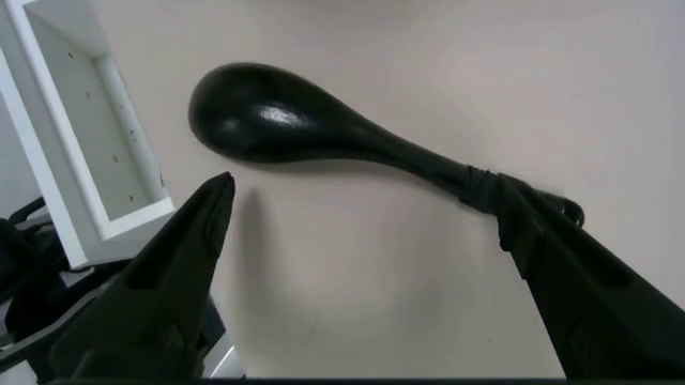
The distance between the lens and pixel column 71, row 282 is 66.9 centimetres.
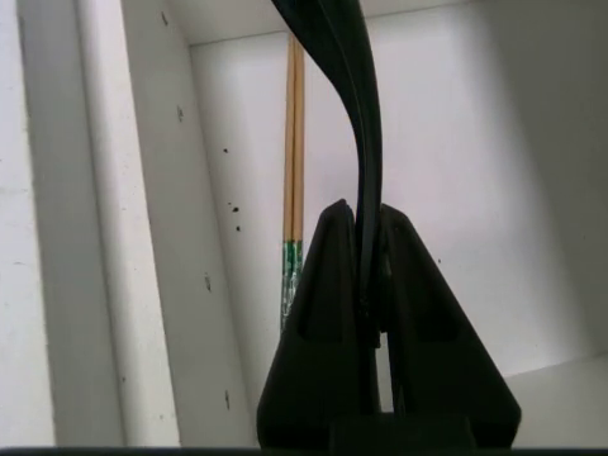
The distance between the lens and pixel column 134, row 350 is 14.0 centimetres.
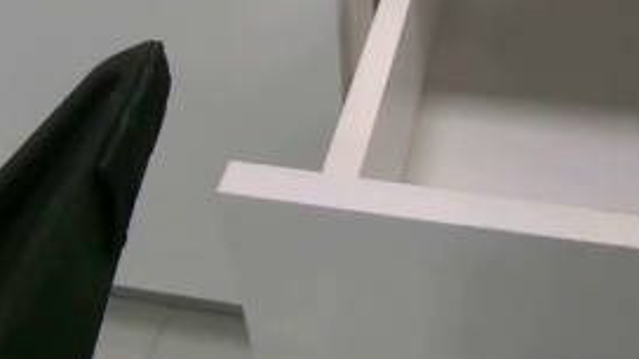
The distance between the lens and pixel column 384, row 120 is 41.9 centimetres.
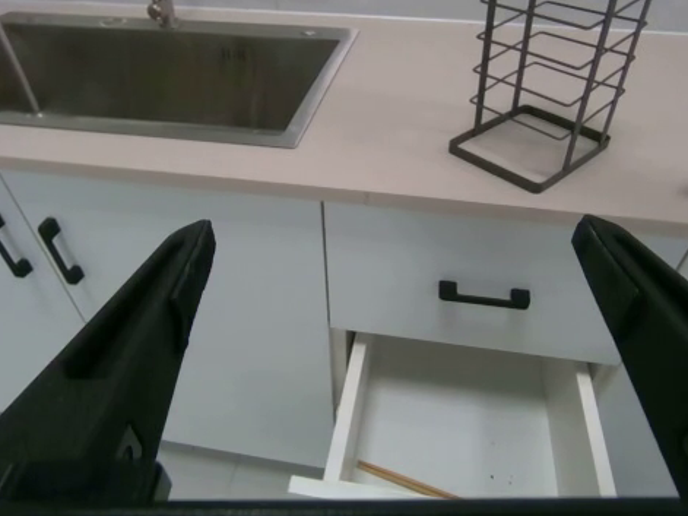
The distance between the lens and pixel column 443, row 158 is 51.4 centimetres.
